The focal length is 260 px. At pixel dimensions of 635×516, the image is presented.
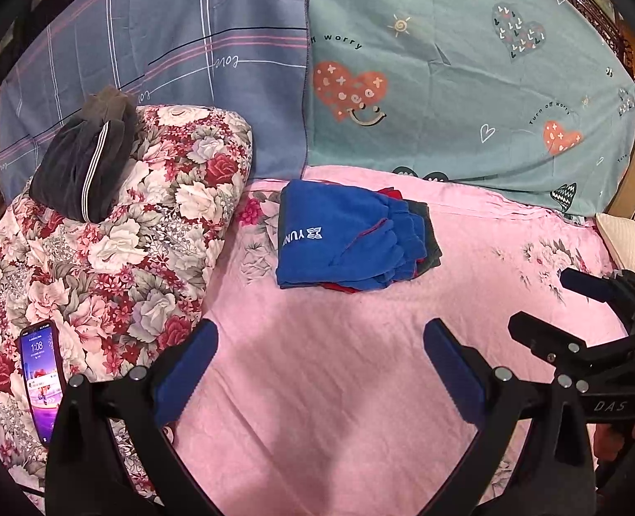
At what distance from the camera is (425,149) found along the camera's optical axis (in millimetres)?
515

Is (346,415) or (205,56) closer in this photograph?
(346,415)

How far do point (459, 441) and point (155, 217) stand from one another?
0.503 meters

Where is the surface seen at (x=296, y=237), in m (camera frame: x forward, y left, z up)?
(0.343, 0.028, 0.028)

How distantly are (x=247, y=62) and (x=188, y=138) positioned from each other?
19.4 centimetres

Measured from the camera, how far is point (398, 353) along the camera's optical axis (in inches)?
12.68

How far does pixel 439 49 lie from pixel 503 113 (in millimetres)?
215

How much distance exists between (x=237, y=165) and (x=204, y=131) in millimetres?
87

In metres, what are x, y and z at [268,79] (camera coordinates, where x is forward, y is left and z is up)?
(0.393, 0.093, 0.337)

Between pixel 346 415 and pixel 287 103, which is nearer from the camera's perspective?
pixel 346 415

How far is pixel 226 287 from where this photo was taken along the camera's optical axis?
382 mm

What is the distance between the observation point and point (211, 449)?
0.740ft

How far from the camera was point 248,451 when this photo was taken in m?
0.228

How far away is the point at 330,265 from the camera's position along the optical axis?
0.328 m

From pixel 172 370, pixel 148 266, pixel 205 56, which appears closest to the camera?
pixel 172 370

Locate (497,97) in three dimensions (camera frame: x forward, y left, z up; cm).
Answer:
(37.7, -40.3, 35.3)

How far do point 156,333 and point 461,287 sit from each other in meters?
0.460

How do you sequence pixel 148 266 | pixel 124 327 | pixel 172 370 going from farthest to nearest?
pixel 148 266, pixel 124 327, pixel 172 370

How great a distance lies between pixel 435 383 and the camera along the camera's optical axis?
0.290 metres

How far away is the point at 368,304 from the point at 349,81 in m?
0.423

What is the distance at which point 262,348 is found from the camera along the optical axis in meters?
0.321

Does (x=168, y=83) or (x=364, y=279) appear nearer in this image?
(x=364, y=279)

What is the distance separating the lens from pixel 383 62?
1.230 feet
